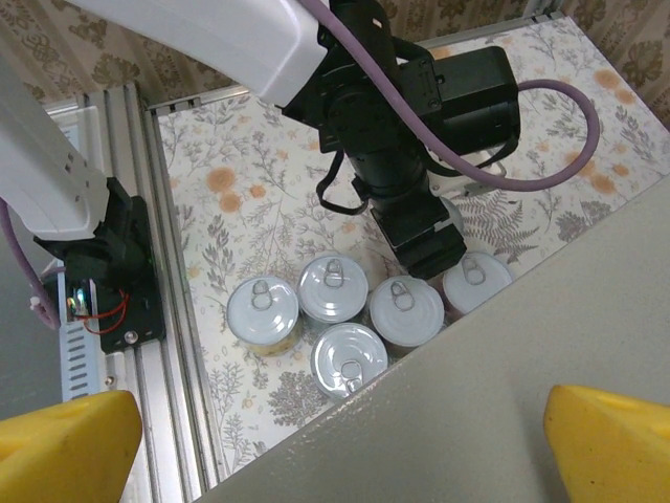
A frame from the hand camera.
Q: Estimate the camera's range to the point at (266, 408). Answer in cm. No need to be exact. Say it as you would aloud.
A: forty-four centimetres
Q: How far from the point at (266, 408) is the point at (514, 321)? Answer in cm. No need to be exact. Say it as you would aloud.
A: thirty-seven centimetres
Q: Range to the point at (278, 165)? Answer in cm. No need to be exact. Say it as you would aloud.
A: fifty-seven centimetres
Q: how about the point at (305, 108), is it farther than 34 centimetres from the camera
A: no
